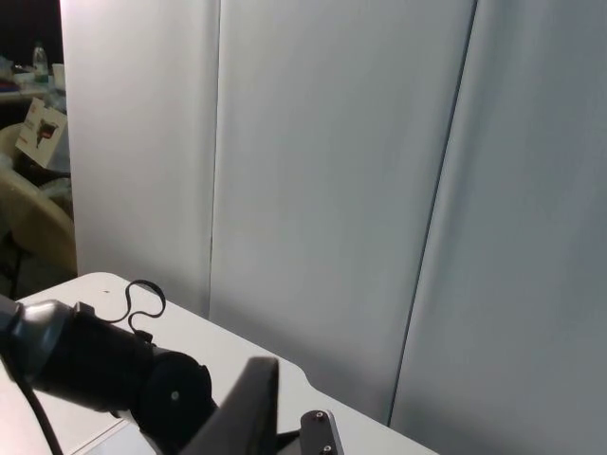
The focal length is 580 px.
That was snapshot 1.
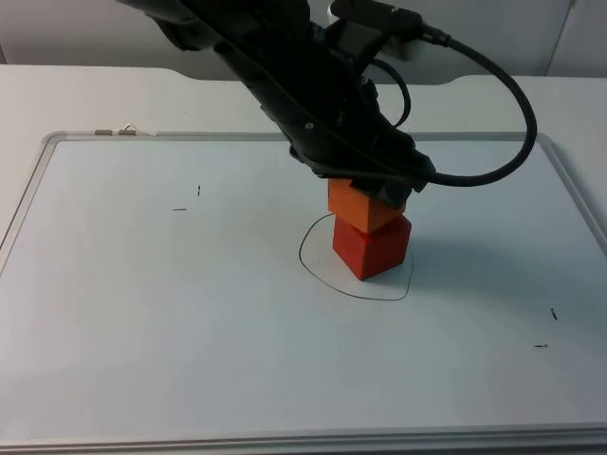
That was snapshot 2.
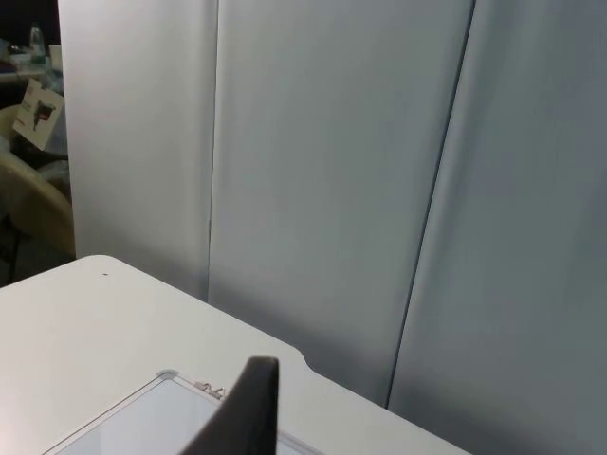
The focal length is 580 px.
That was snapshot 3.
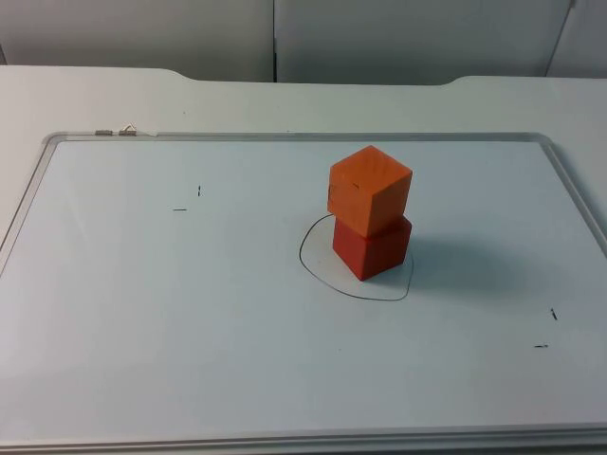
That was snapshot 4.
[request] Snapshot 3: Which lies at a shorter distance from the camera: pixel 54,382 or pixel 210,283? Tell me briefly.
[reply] It's pixel 54,382.
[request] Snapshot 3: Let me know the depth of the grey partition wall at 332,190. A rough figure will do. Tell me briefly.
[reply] I'd estimate 0.85 m.
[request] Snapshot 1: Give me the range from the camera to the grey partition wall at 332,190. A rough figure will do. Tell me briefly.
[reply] The camera is 0.84 m from the grey partition wall at 332,190.
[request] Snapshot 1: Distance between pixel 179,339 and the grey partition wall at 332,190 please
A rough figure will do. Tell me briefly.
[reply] approx 0.36 m
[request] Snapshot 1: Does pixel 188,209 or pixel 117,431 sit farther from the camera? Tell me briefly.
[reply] pixel 188,209
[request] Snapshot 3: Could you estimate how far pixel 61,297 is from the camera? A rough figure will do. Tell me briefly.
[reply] I'd say 0.99 m.
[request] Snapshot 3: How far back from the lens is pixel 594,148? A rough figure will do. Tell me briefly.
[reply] Somewhere near 0.62 m.
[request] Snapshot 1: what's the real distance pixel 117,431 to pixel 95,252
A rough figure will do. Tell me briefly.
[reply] It comes to 0.62 m.
